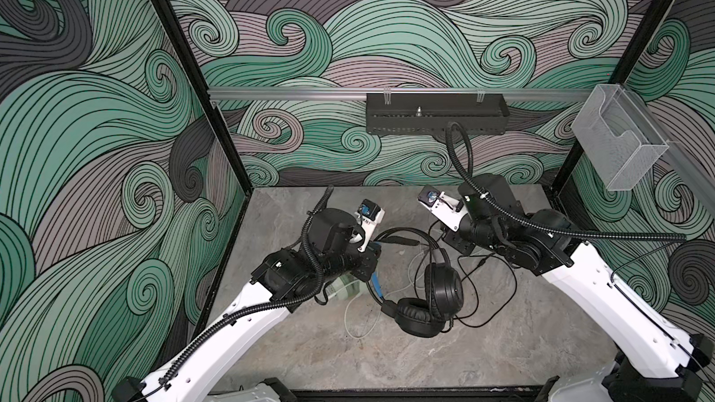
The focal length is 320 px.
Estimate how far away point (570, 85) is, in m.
0.99
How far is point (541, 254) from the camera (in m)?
0.43
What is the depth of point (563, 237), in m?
0.43
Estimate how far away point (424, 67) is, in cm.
94.6
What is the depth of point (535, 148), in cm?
118.2
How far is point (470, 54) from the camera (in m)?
0.91
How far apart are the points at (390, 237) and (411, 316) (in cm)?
17.4
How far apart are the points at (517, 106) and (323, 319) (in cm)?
88.7
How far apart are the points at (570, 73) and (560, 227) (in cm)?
74.5
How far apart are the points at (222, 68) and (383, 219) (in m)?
0.71
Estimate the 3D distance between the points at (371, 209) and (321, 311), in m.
0.46
